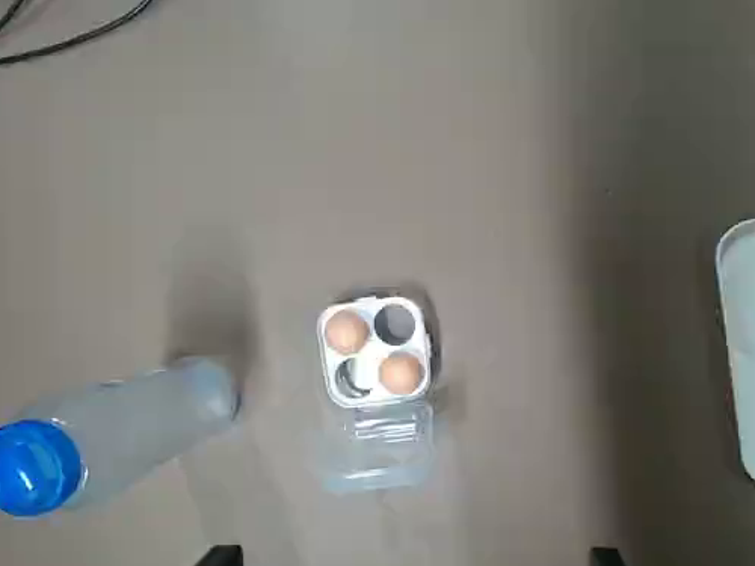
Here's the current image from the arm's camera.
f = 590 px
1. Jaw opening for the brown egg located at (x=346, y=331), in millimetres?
~41 millimetres
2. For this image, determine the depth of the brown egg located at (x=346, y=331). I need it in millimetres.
~557 millimetres
